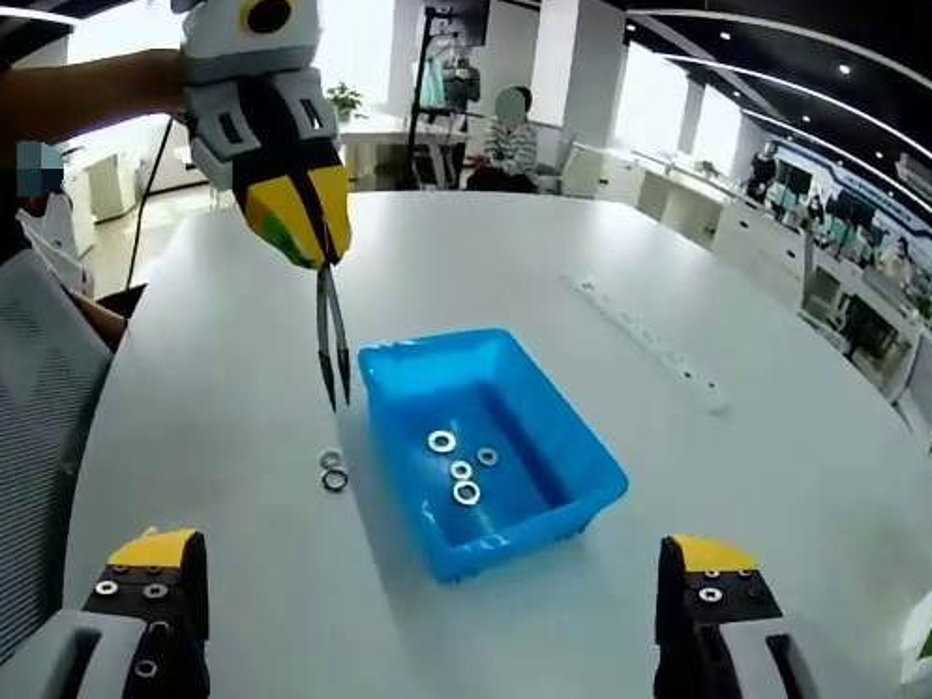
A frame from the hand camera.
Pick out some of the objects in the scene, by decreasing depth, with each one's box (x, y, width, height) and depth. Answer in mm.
1. white cabinet: [596, 156, 49, 50], 2804 mm
2. green potted plant: [326, 82, 38, 40], 2561 mm
3. white power strip: [563, 275, 166, 139], 368 mm
4. blue plastic tray: [358, 330, 270, 251], 324 mm
5. metal washer: [428, 429, 30, 25], 283 mm
6. metal washer: [452, 480, 30, 28], 249 mm
7. metal washer: [321, 467, 30, 26], 249 mm

